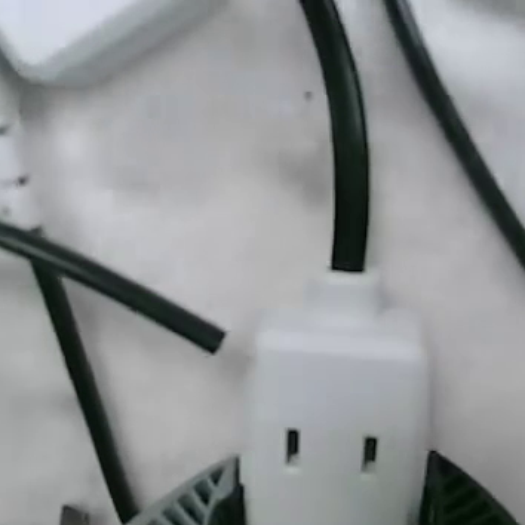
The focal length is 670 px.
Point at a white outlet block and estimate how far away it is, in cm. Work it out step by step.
Position in the image: (340, 386)
Edge pixels: (248, 427), (426, 443)
Size in the image = sqrt((426 - 248)**2 + (443 - 427)**2) = 179 px
Real size ~ 2.8 cm
Distance = focal length * real size / size in the image = 670 * 2.8 / 179 = 10.5 cm
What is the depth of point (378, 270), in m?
0.102
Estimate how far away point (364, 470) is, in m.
0.107
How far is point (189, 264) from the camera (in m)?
0.101
